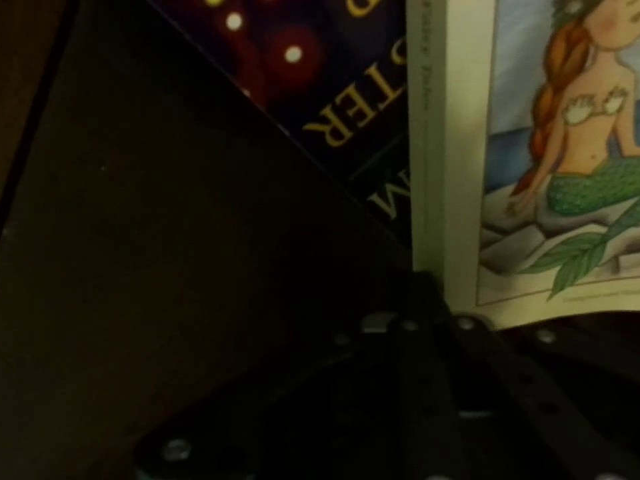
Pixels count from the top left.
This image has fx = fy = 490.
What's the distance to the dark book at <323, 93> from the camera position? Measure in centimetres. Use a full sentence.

In this image, the depth of the dark book at <323, 93> is roughly 13.8cm.

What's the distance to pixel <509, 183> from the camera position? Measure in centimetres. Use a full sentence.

In this image, the depth of pixel <509, 183> is roughly 14.0cm.

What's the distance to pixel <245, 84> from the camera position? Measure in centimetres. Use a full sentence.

In this image, the depth of pixel <245, 84> is roughly 13.3cm.

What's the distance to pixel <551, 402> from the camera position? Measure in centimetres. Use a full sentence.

In this image, the depth of pixel <551, 402> is roughly 8.9cm.

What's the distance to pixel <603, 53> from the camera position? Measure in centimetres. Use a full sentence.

In this image, the depth of pixel <603, 53> is roughly 12.1cm.

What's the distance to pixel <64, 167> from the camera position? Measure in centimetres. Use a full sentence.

In this image, the depth of pixel <64, 167> is roughly 16.9cm.

